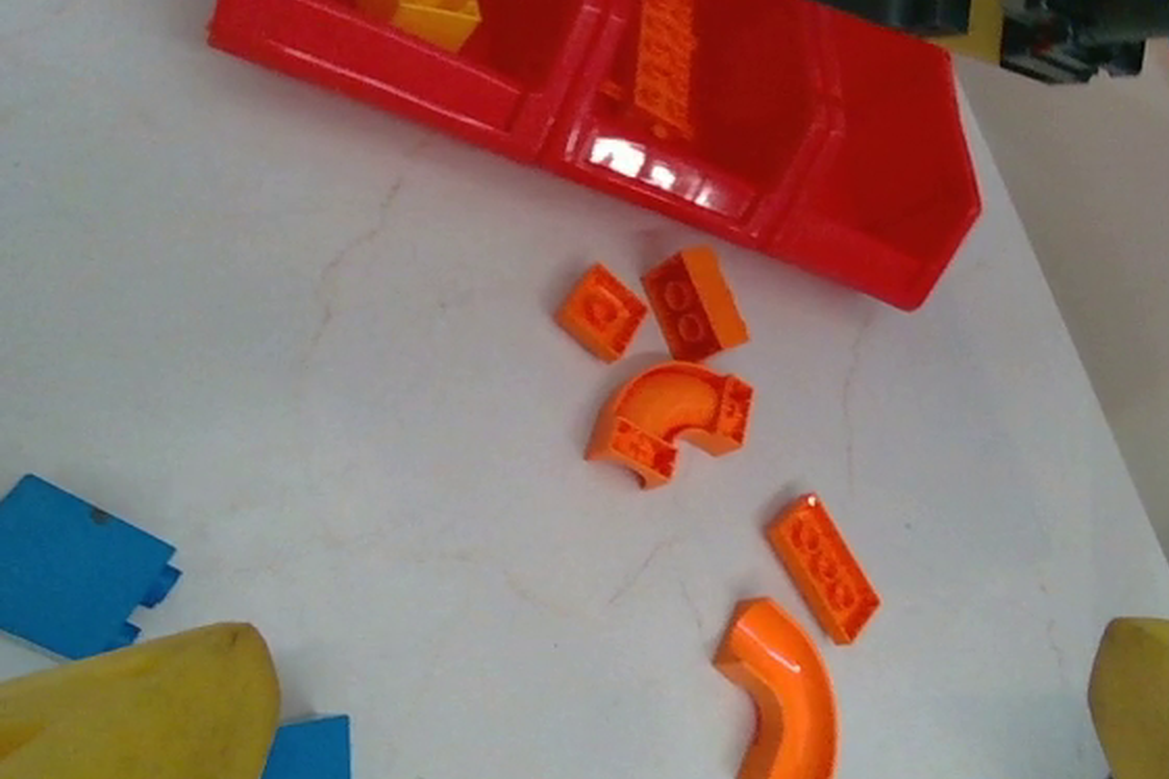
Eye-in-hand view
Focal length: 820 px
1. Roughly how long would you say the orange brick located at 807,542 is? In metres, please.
It's 0.066 metres long.
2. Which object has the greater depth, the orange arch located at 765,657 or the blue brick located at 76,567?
the orange arch
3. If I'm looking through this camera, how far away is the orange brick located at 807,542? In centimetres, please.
Roughly 38.0 centimetres from the viewpoint.
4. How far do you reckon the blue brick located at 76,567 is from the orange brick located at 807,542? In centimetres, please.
About 28.0 centimetres, straight-line.
